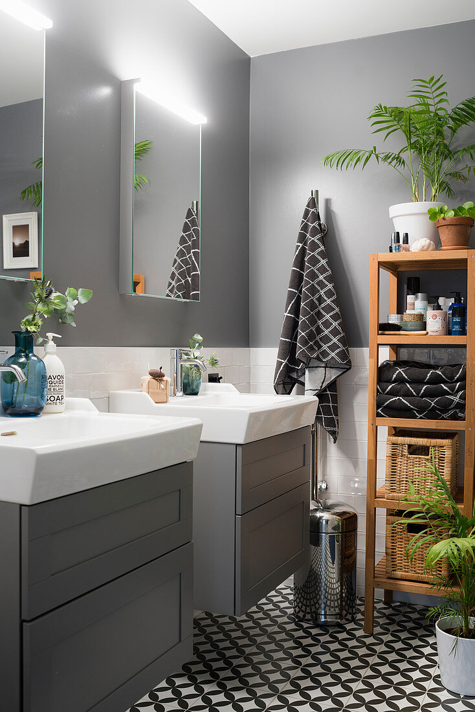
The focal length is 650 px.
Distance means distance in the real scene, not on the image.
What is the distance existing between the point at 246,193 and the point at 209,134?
0.46m

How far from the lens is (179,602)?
164 centimetres

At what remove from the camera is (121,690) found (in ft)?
4.68

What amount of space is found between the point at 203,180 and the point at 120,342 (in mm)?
996

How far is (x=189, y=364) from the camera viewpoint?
2.51 metres

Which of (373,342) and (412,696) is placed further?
(373,342)

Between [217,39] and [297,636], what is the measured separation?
2.67 m

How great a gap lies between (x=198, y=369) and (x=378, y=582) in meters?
1.19

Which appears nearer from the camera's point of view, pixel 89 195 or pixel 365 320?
pixel 89 195

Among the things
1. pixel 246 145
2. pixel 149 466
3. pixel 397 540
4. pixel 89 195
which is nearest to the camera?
pixel 149 466

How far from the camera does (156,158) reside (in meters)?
2.43

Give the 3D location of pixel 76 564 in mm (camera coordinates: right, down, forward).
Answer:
(-314, 407, 1260)

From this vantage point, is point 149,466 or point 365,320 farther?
point 365,320

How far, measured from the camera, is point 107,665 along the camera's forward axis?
54.1 inches

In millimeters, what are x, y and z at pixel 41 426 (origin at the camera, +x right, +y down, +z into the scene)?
(-511, 183, 1681)

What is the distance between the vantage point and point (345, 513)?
2834 millimetres

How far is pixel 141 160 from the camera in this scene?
2.34 m

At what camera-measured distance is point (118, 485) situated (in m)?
1.38

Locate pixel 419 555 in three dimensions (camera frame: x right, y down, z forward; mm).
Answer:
(761, 834, 2699)

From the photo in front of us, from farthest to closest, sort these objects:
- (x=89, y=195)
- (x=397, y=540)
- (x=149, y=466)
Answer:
(x=397, y=540), (x=89, y=195), (x=149, y=466)

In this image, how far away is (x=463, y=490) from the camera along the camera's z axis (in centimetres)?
279

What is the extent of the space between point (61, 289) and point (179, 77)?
1233 millimetres

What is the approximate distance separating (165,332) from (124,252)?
0.42 meters
